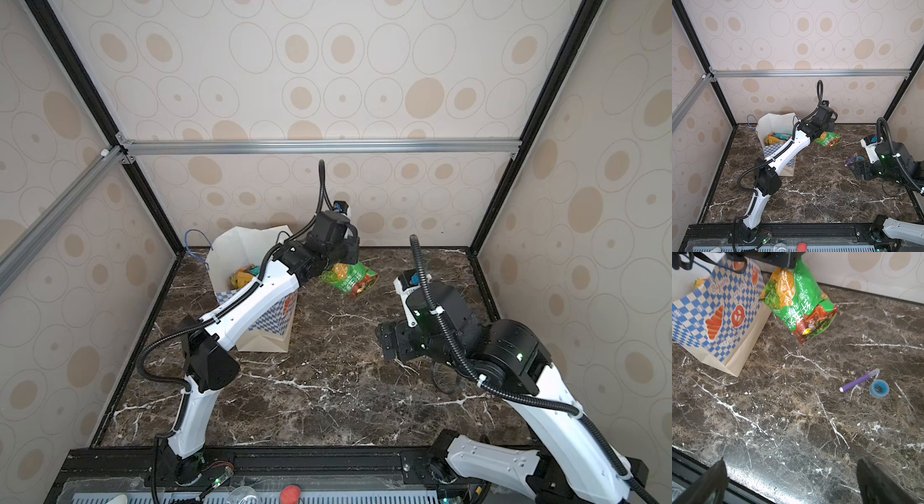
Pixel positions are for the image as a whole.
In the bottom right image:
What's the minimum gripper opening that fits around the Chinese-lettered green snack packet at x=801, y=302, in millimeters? about 87 mm
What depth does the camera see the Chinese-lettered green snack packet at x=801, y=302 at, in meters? about 0.252 m
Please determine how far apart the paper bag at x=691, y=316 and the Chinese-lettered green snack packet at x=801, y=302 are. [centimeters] about 20.3 cm
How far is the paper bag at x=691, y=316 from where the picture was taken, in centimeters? about 27.2 cm
